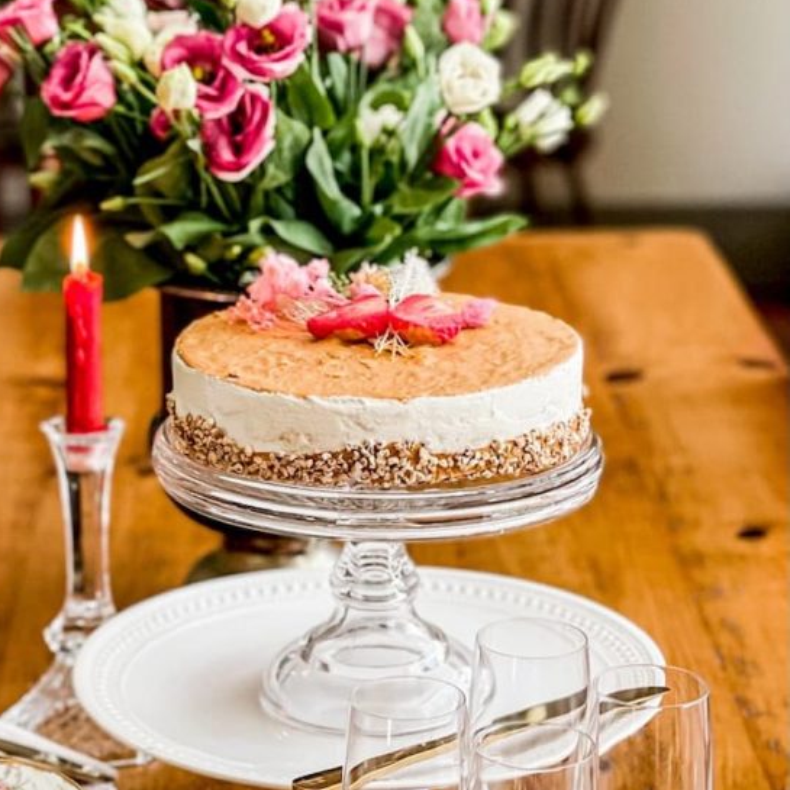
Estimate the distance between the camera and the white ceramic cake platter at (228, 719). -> 1.6 m
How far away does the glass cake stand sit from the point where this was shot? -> 1.6 m
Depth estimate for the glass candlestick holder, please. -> 1.8 m
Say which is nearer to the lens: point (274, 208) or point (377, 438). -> point (377, 438)
